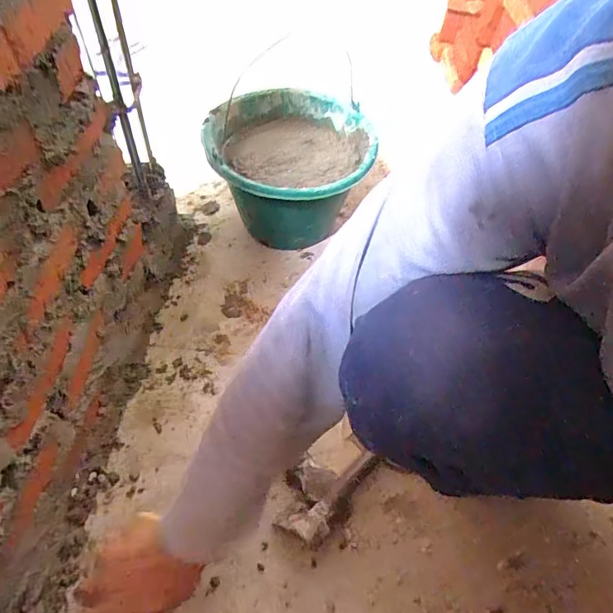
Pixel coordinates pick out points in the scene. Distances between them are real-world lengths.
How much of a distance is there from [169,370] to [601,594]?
58.8 centimetres

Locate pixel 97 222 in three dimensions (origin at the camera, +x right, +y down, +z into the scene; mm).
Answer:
(-245, -99, 549)

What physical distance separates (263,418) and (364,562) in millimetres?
267

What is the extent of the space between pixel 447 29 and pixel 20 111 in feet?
3.515

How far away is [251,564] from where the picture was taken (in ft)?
1.728

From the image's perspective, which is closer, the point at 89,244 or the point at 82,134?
the point at 82,134

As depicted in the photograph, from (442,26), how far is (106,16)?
866 mm

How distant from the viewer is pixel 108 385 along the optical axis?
61.5 centimetres

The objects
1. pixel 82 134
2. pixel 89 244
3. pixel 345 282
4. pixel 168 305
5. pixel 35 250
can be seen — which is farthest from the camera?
pixel 168 305

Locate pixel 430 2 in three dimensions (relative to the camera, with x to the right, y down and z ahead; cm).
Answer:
(28.9, -71.1, 109.2)

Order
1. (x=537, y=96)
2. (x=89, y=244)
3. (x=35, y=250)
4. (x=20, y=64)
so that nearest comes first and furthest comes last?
(x=537, y=96)
(x=20, y=64)
(x=35, y=250)
(x=89, y=244)

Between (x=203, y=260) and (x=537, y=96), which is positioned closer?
(x=537, y=96)

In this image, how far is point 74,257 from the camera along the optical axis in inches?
19.93

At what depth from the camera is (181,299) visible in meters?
0.731

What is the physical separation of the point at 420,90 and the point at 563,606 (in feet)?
3.881

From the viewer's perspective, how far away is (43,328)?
460 millimetres

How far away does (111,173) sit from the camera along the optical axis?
1.881 feet

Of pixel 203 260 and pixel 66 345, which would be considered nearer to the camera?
pixel 66 345

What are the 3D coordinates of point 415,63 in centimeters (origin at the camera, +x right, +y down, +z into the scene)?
(27.3, -61.2, 117.6)

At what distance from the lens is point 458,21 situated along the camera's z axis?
1123 mm

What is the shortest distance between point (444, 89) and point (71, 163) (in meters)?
1.207

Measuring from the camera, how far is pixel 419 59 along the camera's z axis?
46.93 inches

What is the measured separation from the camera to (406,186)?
1.113 m
